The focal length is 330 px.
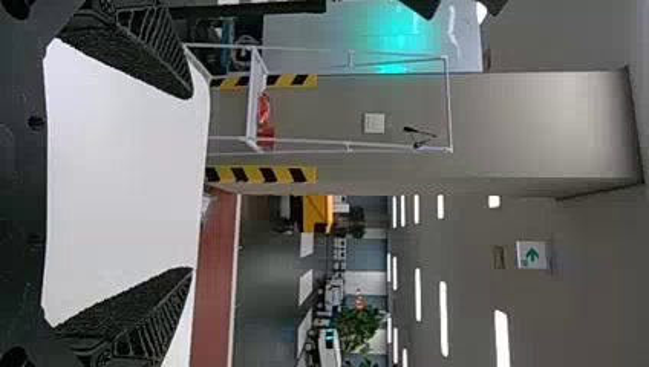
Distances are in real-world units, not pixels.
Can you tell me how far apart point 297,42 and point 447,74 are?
101.1 centimetres

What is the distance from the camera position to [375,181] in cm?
214.8

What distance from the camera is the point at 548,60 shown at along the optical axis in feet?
9.57

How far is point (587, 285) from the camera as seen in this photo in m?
2.33

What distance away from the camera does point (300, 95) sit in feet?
7.13

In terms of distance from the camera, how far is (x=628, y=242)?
1.99 meters

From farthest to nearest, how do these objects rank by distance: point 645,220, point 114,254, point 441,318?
point 441,318
point 645,220
point 114,254

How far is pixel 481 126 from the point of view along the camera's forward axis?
6.616 ft

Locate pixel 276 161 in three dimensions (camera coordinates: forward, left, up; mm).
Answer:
(2100, 306, 132)

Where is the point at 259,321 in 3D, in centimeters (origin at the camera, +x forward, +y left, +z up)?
(383.9, 75.9, -162.8)

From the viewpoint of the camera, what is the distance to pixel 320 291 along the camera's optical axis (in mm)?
9713

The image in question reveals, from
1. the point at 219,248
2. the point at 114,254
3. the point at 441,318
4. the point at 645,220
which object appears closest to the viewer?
the point at 114,254

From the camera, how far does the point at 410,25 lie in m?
2.21

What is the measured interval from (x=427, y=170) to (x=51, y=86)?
1941mm

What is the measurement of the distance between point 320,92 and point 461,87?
890mm

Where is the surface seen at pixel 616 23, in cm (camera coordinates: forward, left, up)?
(214.5, -190.0, 103.5)

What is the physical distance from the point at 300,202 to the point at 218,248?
86.31 inches

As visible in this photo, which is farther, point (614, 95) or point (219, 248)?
point (219, 248)

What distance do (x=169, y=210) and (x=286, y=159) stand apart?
169.1 centimetres

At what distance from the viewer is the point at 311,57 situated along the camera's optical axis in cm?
220.8

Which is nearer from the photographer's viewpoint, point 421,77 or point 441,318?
point 421,77

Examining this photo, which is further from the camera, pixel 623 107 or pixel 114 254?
pixel 623 107

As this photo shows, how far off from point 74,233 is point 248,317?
352.9cm
